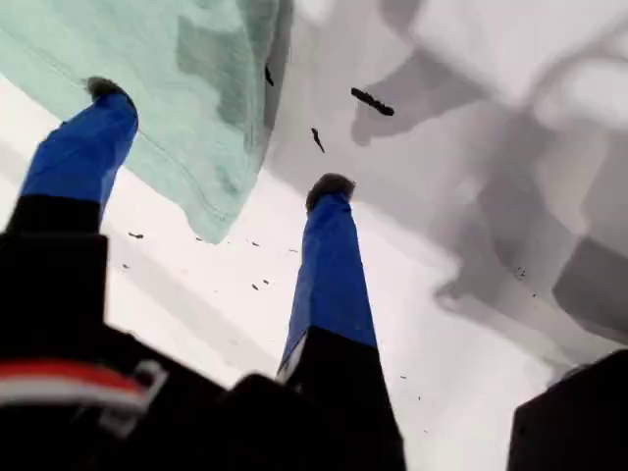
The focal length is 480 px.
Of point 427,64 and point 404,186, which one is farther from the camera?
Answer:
point 404,186
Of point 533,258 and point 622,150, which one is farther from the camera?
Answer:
point 533,258
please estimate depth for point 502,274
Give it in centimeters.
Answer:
roughly 18.0 centimetres
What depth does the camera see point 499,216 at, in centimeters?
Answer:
roughly 17.0 centimetres
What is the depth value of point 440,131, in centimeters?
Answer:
roughly 16.3 centimetres
